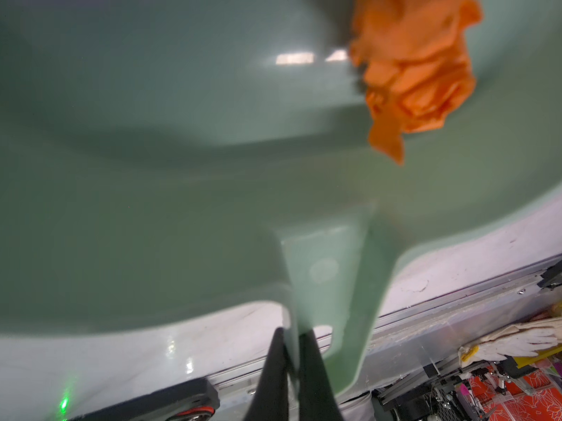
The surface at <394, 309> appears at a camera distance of 0.201 m.
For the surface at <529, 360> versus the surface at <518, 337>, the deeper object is the surface at <529, 360>.
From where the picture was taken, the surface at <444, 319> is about 0.274 m away.
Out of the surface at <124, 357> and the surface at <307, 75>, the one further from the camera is the surface at <124, 357>.
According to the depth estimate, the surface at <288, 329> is 0.070 m from the camera.
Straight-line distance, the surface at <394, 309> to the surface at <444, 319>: 0.129 m.
